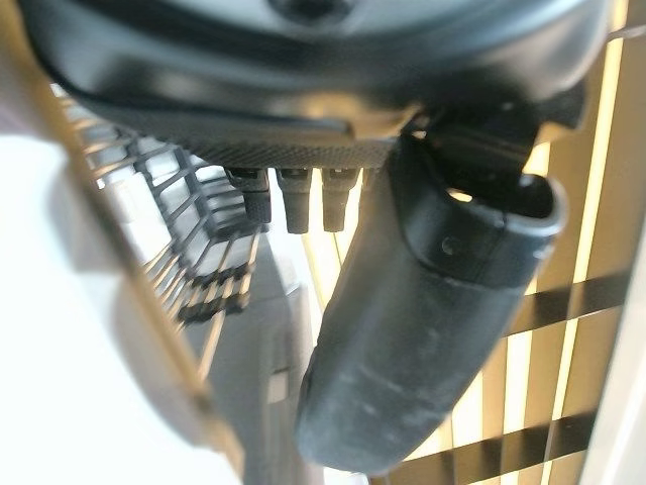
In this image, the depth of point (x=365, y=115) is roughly 5 centimeters.
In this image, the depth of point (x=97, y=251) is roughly 8 centimeters.
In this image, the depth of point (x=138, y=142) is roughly 29 centimeters.
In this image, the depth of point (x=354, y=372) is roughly 7 centimeters.
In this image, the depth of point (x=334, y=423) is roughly 8 centimeters.
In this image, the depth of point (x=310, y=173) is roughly 13 centimeters.
